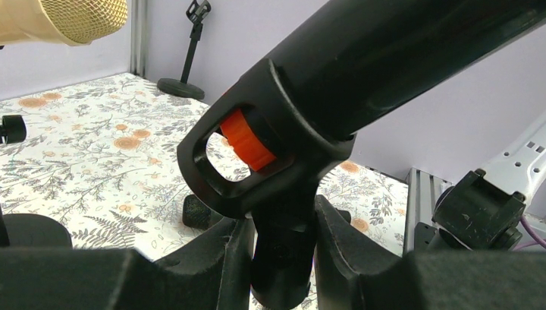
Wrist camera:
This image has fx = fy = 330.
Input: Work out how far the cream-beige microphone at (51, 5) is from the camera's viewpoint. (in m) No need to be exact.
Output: 0.19 metres
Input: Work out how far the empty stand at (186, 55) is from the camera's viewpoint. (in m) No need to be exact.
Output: 0.82 metres
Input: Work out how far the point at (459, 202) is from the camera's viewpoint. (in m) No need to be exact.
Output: 0.36 metres
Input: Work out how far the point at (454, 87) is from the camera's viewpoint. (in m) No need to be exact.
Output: 0.62 metres
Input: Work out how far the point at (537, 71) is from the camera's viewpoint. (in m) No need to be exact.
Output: 0.56 metres
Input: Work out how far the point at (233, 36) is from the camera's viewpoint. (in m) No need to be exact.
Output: 0.76 metres
